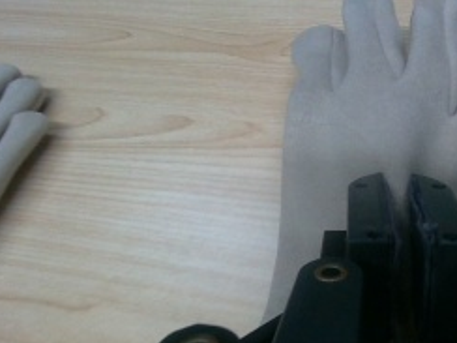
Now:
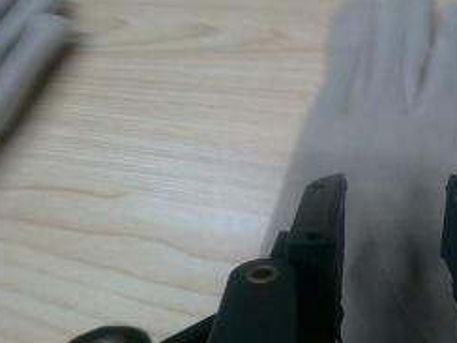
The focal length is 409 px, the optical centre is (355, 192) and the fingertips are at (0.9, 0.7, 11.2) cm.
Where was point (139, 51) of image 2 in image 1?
[117, 145]
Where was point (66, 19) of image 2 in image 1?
[47, 116]
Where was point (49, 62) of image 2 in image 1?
[27, 159]
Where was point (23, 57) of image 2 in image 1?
[0, 160]
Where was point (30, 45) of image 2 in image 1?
[9, 148]
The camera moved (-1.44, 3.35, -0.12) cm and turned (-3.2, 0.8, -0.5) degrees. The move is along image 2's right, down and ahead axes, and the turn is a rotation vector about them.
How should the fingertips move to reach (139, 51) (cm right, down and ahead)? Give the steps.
Same point in image 1: (117, 145)
Lens distortion: small
Corrected for the turn = (117, 145) rotated by (3.2, -0.8, 0.5) degrees = (108, 119)
Disparity in y = 119 - 51 = 68 px
Pixels from centre = 119 - 192 = -73 px
Depth = (focal length * move down - pixels from centre * move ahead) / disparity = (409 * 3.35 - (-73) * (-0.12)) / 68 = (1370.15 - 8.76) / 68 = 1361.39 / 68 = 20.0 cm
Right of the camera: about -10.7 cm
Down from the camera: about -7.0 cm
From the fingertips = (right, down, depth) - fingertips = (-10.7, -7.0, 20.0) - (0.9, 0.7, 11.2) = (-11.6, -7.7, 8.8) cm
Is that point where the fingertips would close? no
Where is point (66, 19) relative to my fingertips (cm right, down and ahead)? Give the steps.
Same point in image 1: (47, 116)
Lens distortion: small
Corrected for the turn = (47, 116) rotated by (3.2, -0.8, 0.5) degrees = (35, 88)
Disparity in y = 88 - 19 = 69 px
Pixels from centre = 88 - 192 = -104 px
Depth = (focal length * move down - pixels from centre * move ahead) / disparity = (409 * 3.35 - (-104) * (-0.12)) / 69 = (1370.15 - 12.48) / 69 = 1357.67 / 69 = 19.7 cm
Right of the camera: about -14.1 cm
Down from the camera: about -8.4 cm
From the fingertips = (right, down, depth) - fingertips = (-14.1, -8.4, 19.7) - (0.9, 0.7, 11.2) = (-15.0, -9.1, 8.5) cm
Is that point where the fingertips would close? no
